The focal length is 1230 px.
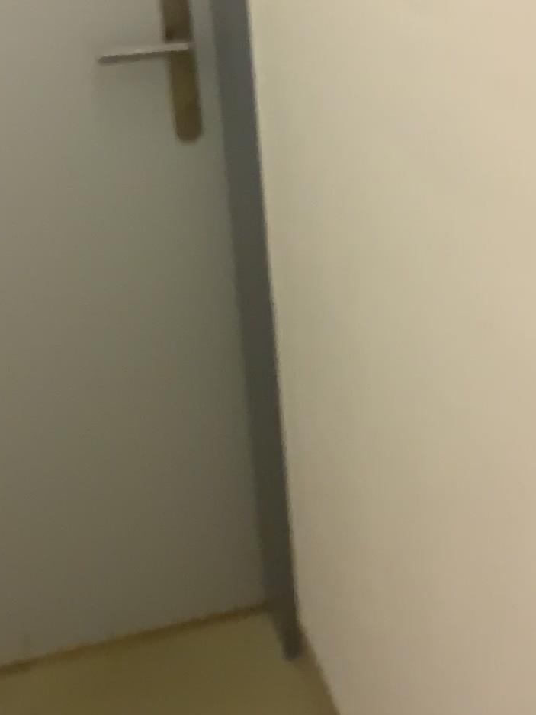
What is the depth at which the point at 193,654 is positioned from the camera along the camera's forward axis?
2106mm

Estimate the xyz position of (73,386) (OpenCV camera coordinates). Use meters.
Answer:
(-0.30, 0.04, 1.91)

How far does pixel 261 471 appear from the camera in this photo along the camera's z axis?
6.68 ft

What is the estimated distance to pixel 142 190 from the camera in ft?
5.88

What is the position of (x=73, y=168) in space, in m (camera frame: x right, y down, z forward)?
(-0.28, -0.27, 1.75)

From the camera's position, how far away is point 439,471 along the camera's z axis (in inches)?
46.5

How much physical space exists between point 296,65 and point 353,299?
0.94 ft

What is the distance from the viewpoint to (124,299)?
1867 millimetres

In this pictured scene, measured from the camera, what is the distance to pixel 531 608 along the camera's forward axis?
3.40 ft

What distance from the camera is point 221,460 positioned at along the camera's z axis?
2.04 metres

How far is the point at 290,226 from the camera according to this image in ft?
5.10

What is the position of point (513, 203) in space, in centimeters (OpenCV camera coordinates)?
(18, -11, 90)

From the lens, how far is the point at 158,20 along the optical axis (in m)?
1.67
